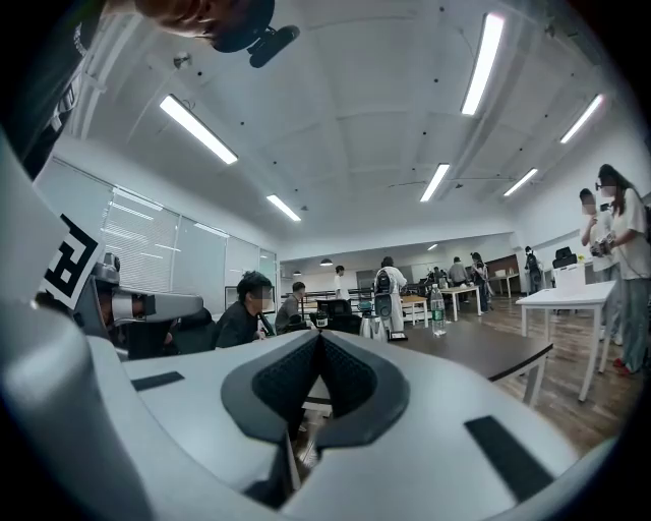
> Please tell me the depth of point column 351, row 262 as seen from the camera.
around 6.56 m
> what is distance of point column 213, row 264 to the camera
around 2.59 m
> Camera-to-point column 272, row 154 range?
around 2.65 m
> What's the camera's distance to point column 254, row 264?
around 3.78 m
> please estimate depth for point column 260, row 134
around 2.19 m
